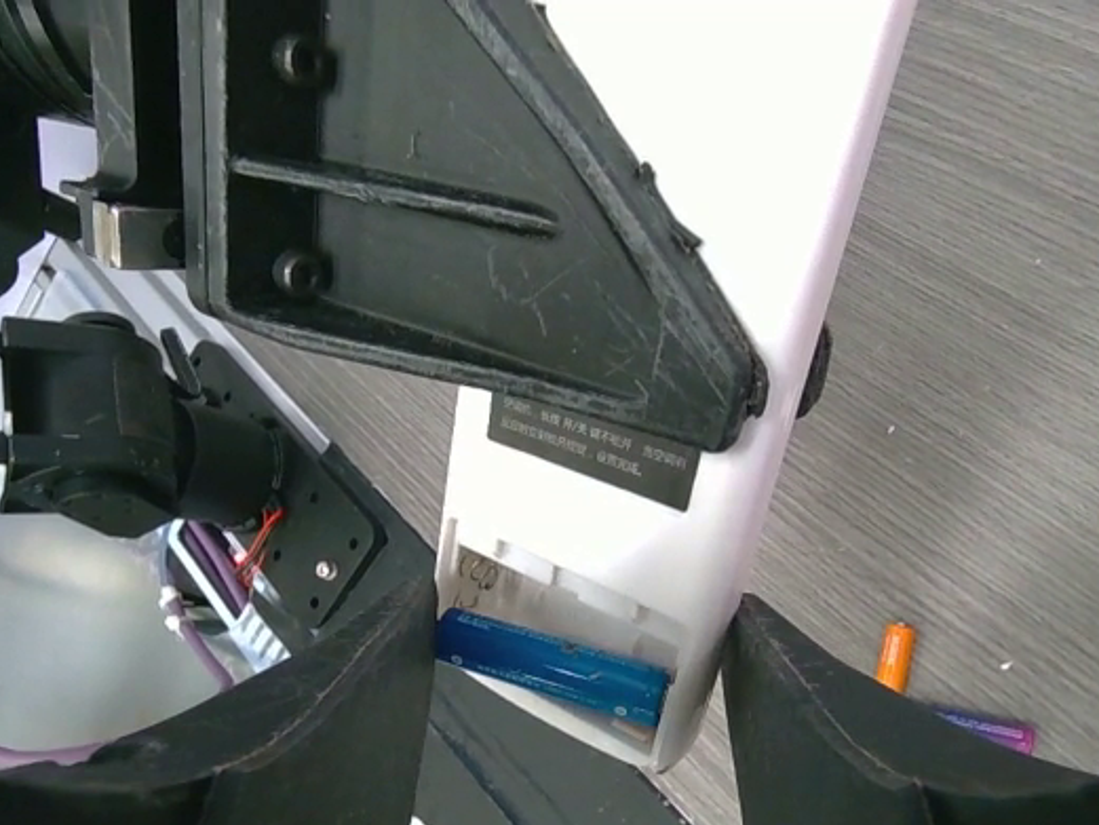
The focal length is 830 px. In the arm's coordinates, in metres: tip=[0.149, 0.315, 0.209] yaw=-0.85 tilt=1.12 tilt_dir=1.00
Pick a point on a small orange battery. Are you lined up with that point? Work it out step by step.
Small orange battery: at (897, 644)
Going straight down, the gripper lands at: (578, 605)
Offset right in the image ≈ 0.024 m
Offset up in the image ≈ -0.006 m
Image right, in the arm's axes = (cos(yaw), sin(yaw)) = (cos(-0.85), sin(-0.85)) = (0.660, -0.751)
Image up, in the arm's axes = (-sin(yaw), cos(yaw)) = (0.751, 0.660)
Move = offset right * image right + offset up * image up = 0.024 * (0.660, -0.751) + (-0.006) * (0.751, 0.660) = (0.011, -0.022) m
New position = tip + move = (0.149, 0.315) + (0.011, -0.022) = (0.160, 0.293) m
Distance to move = sqrt(0.011^2 + (-0.022)^2) = 0.025 m
Lined up (within 0.02 m)? 0.025 >= 0.02, so no
